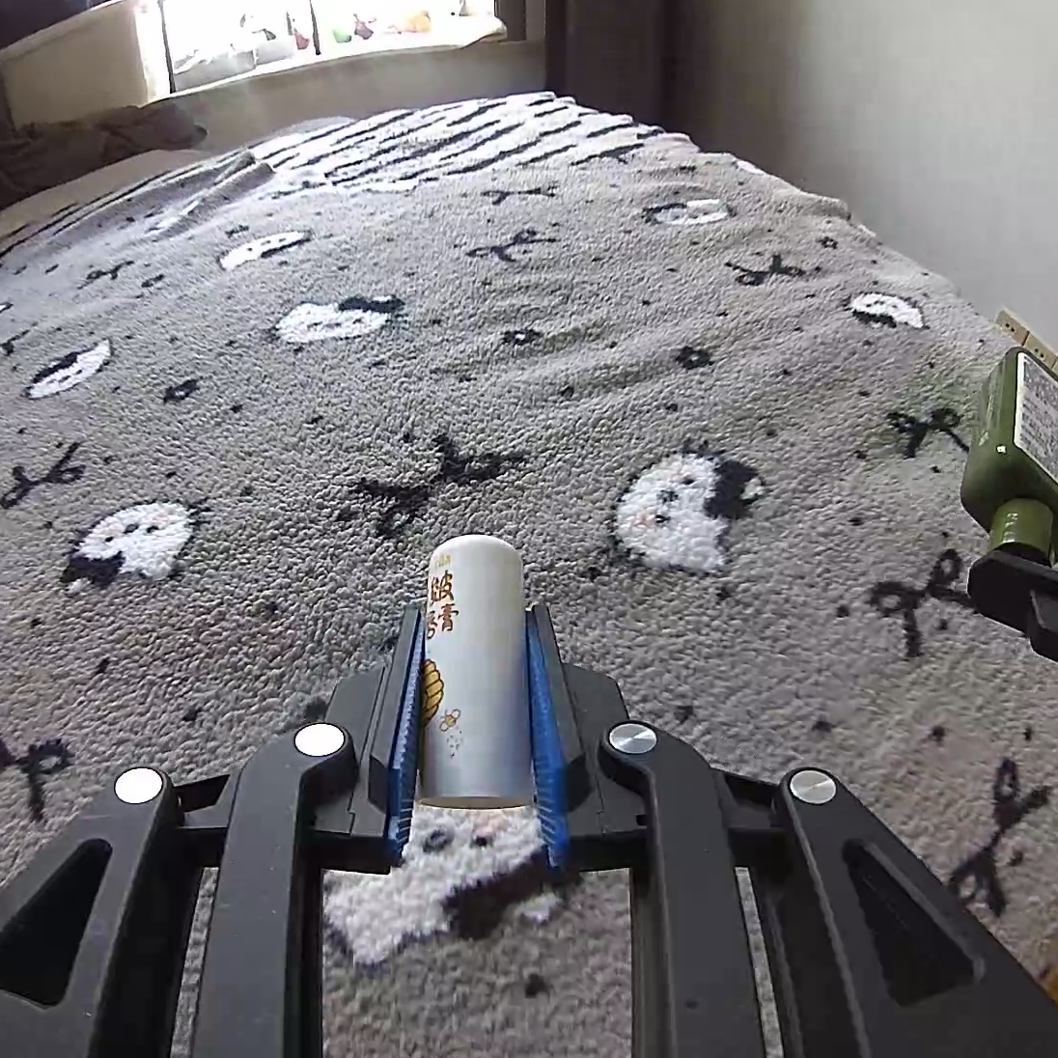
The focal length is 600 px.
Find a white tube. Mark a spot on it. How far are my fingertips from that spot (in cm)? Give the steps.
Where the fingertips would meet: pixel (478, 632), depth: about 13.1 cm
White tube: pixel (474, 708), depth: about 9.3 cm
Ahead = object depth - fingertip depth = 9.3 - 13.1 = -3.8 cm
Right of the fingertips: about -0.1 cm
Down from the fingertips: about 0.3 cm
Total distance = sqrt(ahead^2 + right^2 + down^2) = sqrt((-3.8)^2 + (-0.1)^2 + 0.3^2) = 3.8 cm
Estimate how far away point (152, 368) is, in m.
0.418
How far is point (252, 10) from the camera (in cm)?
142.0
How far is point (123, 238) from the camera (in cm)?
65.1
